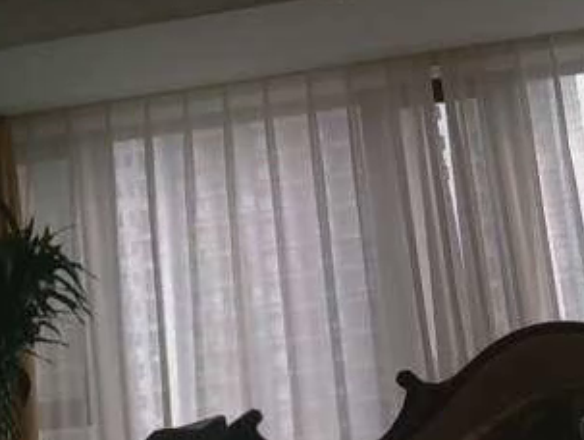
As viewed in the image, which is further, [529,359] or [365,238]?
[365,238]

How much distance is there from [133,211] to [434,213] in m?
1.359

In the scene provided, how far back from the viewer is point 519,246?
3.146 meters

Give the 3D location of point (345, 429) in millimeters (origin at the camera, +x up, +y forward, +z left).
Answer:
(-882, 3128, -232)

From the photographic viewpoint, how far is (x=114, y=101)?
143.30 inches

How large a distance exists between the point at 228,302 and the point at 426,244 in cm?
90.2

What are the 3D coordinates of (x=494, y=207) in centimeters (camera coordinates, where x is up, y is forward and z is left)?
(5.3, 320.1, -87.9)

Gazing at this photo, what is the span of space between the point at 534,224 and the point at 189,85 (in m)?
1.623

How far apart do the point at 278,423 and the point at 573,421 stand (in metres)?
1.425

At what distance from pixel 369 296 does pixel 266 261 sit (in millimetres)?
477

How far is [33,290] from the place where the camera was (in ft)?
9.194

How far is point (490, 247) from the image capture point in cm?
317.0

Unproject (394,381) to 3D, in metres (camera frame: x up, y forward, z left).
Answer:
(-0.676, 3.111, -0.433)

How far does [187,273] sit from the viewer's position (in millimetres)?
3402

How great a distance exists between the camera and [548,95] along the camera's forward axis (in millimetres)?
3243

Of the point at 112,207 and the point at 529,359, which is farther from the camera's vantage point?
the point at 112,207

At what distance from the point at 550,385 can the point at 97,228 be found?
7.036ft

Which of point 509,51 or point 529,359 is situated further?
point 509,51

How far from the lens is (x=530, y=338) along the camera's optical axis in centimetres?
245.9

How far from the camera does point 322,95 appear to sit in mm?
3431

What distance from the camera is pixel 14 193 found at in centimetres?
353.5
